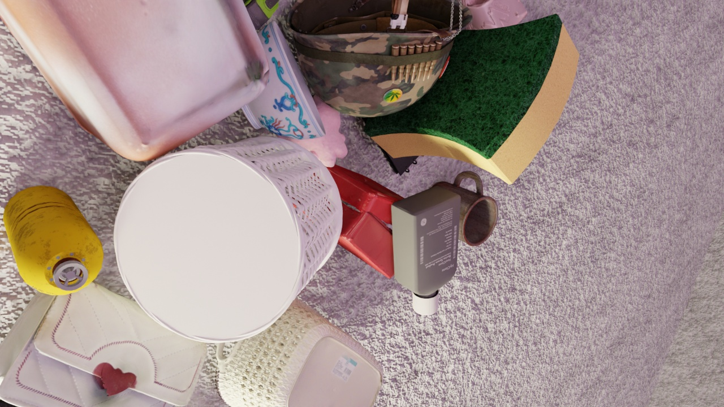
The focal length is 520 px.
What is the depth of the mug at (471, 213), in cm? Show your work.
Opposite edges: (456, 176), (488, 238)
Actual size ≈ 12.2 cm
Size in pixels = √((488 − 456)² + (238 − 176)²) = 70 px
Depth = focal length × actual size / size in pixels = 520 × 12.2 / 70 = 90.6 cm
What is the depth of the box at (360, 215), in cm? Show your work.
Opposite edges: (328, 168), (392, 276)
Actual size ≈ 17.9 cm
Size in pixels = √((392 − 328)² + (276 − 168)²) = 126 px
Depth = focal length × actual size / size in pixels = 520 × 17.9 / 126 = 73.9 cm
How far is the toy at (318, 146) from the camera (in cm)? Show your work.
Opposite edges: (314, 96), (330, 167)
Actual size ≈ 9.9 cm
Size in pixels = √((330 − 314)² + (167 − 96)²) = 73 px
Depth = focal length × actual size / size in pixels = 520 × 9.9 / 73 = 70.5 cm
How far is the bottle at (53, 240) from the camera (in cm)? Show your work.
Opposite edges: (36, 186), (72, 292)
Actual size ≈ 10.8 cm
Size in pixels = √((72 − 36)² + (292 − 186)²) = 112 px
Depth = focal length × actual size / size in pixels = 520 × 10.8 / 112 = 50.1 cm
